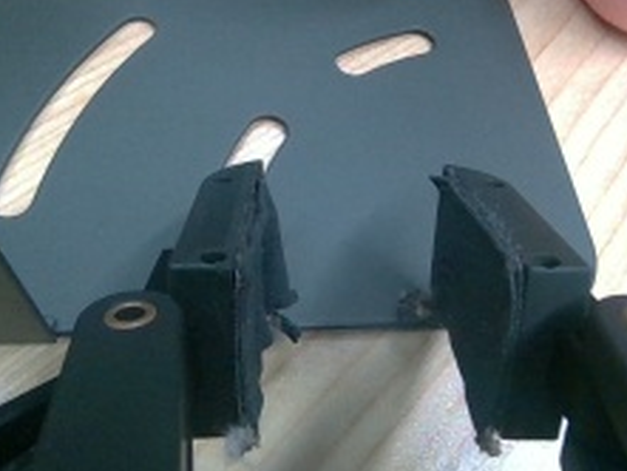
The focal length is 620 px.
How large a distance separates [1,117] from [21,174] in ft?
0.05

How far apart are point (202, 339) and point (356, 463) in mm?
44

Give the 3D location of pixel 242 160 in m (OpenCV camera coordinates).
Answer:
(-0.014, -0.015, 0.122)

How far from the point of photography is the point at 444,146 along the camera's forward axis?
129 mm

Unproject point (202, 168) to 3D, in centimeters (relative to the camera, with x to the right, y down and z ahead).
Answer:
(-2.2, -1.3, 11.8)

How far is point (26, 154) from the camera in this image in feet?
0.38

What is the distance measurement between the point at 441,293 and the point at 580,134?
65 mm

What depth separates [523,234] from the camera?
0.244 feet

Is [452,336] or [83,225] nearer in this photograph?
[452,336]

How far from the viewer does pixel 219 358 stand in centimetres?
6.8

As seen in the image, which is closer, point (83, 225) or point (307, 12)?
point (83, 225)

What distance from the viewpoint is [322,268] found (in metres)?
0.11

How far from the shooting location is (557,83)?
0.14 m

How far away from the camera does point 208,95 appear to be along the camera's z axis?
0.421ft

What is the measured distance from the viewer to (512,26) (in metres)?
0.15

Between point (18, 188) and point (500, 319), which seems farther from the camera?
point (18, 188)

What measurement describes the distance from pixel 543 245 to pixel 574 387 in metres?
0.02

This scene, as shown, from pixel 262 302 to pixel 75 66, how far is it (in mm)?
75

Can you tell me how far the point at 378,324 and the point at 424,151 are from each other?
0.04 m

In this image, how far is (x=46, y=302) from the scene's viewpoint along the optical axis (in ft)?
0.31

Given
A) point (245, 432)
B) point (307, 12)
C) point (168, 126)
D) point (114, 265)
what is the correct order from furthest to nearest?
point (307, 12) → point (168, 126) → point (114, 265) → point (245, 432)

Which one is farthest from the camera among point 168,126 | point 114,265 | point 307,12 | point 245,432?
point 307,12

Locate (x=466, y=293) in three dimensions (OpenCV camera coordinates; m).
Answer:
(0.020, 0.008, 0.084)
